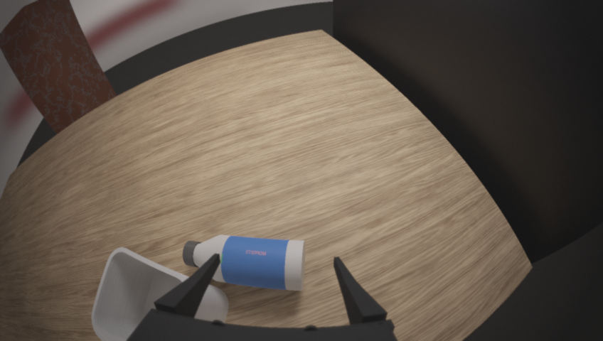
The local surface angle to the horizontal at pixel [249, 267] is 24°.
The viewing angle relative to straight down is 36°.
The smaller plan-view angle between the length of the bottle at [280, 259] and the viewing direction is 82°.
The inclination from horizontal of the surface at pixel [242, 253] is 5°.
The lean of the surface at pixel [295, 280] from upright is 43°.
